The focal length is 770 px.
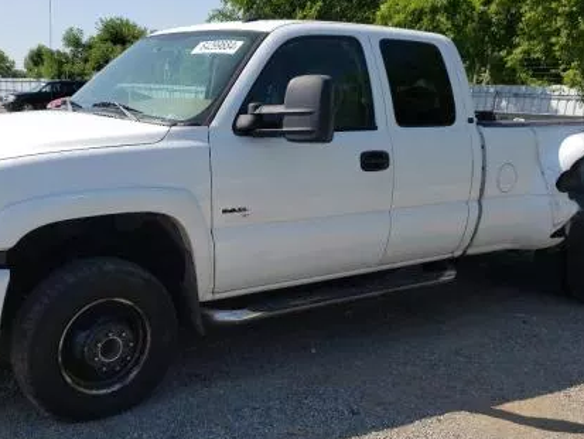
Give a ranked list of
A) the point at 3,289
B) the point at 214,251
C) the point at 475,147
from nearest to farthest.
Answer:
the point at 3,289 → the point at 214,251 → the point at 475,147

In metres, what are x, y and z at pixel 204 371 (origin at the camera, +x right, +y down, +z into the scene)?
(-0.54, 0.93, 4.63)

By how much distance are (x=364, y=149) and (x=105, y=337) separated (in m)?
1.95

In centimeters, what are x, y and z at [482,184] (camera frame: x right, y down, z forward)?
(134, -24, 550)

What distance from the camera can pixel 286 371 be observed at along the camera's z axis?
15.4ft

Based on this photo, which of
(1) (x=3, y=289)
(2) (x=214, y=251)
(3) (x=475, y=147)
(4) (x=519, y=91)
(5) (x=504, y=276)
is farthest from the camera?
(4) (x=519, y=91)

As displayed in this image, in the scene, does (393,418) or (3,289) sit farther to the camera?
(393,418)

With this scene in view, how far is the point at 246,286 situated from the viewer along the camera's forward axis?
14.4ft

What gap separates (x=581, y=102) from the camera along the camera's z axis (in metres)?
19.6

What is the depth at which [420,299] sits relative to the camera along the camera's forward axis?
6.47m

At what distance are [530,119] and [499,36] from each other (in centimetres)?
1739

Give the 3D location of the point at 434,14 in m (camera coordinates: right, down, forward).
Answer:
(4.14, -5.95, 22.81)

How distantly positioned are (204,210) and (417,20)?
68.0ft

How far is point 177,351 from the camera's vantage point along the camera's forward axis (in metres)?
4.94

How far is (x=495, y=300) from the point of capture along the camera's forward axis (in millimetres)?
6604

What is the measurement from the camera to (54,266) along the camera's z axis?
3.88m

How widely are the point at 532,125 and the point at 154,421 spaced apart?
3686 mm

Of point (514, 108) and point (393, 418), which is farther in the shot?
point (514, 108)

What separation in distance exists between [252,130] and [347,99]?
88cm

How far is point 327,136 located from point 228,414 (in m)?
1.56

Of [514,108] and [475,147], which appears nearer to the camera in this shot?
[475,147]

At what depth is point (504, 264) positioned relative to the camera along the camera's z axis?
754cm

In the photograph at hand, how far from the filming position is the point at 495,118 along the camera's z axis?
6576mm
